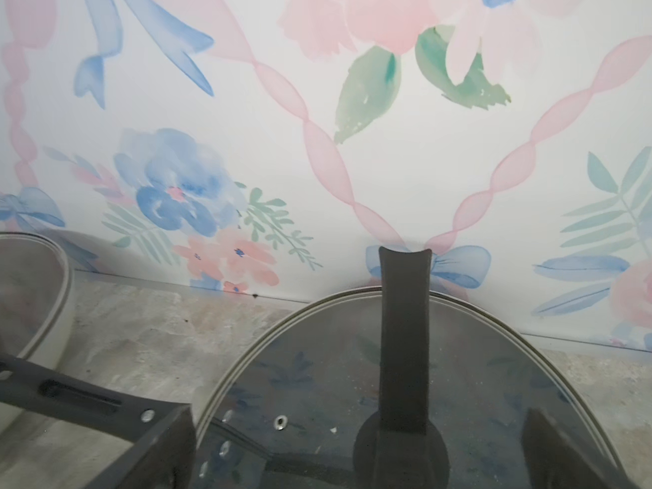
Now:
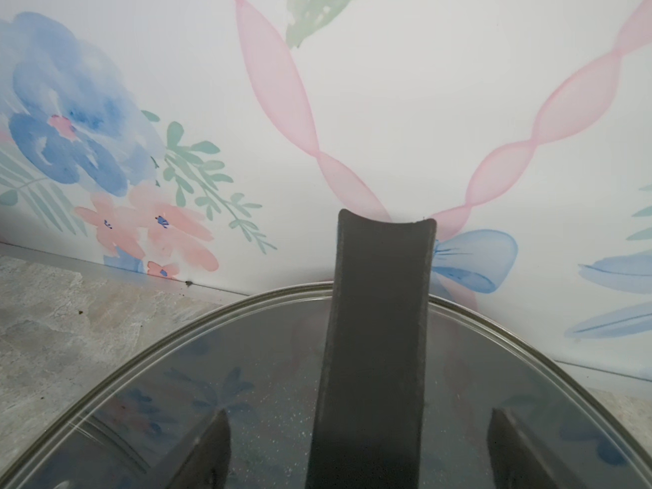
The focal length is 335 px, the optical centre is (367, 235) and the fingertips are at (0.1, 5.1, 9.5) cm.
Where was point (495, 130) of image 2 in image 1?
[466, 185]
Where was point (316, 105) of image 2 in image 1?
[352, 175]
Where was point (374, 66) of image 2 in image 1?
[389, 152]
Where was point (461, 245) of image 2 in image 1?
[452, 257]
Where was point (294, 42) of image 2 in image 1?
[339, 141]
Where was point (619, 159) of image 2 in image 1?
[545, 199]
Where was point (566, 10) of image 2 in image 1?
[499, 123]
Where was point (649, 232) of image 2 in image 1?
[573, 241]
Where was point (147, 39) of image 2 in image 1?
[243, 141]
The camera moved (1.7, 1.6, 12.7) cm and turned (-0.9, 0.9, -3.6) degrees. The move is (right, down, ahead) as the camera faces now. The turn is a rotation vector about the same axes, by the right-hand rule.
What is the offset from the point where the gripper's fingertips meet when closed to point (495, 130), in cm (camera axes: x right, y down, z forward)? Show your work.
In image 1: (466, 185)
Lens distortion: small
Corrected for the turn = (466, 185) rotated by (0.9, -0.9, 3.6) degrees = (464, 186)
Disparity in y = 186 − 130 = 56 px
Pixels from centre = 186 − 235 = -49 px
Depth = (focal length × move down − pixels from centre × move ahead) ÷ disparity = (335 × 1.6 − (-49) × 12.7) ÷ 56 = (536 − (-622.3)) ÷ 56 = 1158.3 ÷ 56 = 20.7 cm
Right of the camera ≈ 7.9 cm
Down from the camera ≈ -6.0 cm
Offset = (right, down, depth) − fingertips = (7.9, -6.0, 20.7) − (0.1, 5.1, 9.5) = (7.8, -11.1, 11.2) cm
Would the fingertips close on that exact spot? no
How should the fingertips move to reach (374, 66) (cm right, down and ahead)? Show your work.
In image 1: (389, 152)
Lens distortion: small
Corrected for the turn = (389, 152) rotated by (0.9, -0.9, 3.6) degrees = (389, 148)
Disparity in y = 148 − 66 = 82 px
Pixels from centre = 148 − 235 = -87 px
Depth = (focal length × move down − pixels from centre × move ahead) ÷ disparity = (335 × 1.6 − (-87) × 12.7) ÷ 82 = (536 − (-1104.9)) ÷ 82 = 1640.9 ÷ 82 = 20.0 cm
Right of the camera ≈ 0.5 cm
Down from the camera ≈ -9.4 cm
Offset = (right, down, depth) − fingertips = (0.5, -9.4, 20.0) − (0.1, 5.1, 9.5) = (0.4, -14.5, 10.5) cm
Would the fingertips close on that exact spot? no
